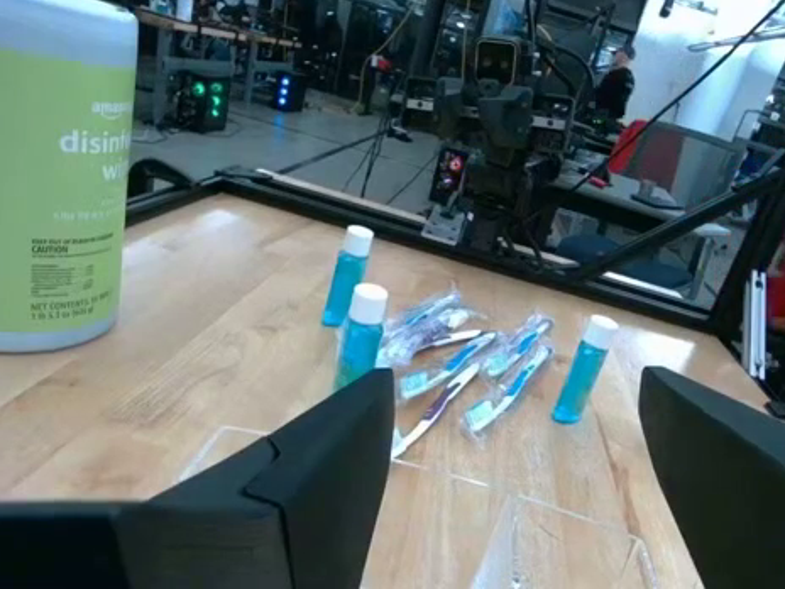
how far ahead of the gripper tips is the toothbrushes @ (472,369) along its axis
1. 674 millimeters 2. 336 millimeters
2.

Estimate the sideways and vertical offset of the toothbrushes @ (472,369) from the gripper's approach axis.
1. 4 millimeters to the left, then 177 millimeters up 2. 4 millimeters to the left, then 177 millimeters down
2.

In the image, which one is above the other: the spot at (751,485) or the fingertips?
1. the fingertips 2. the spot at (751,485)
1.

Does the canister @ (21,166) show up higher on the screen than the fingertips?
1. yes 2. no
1.

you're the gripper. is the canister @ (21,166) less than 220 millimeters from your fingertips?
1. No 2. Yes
1.

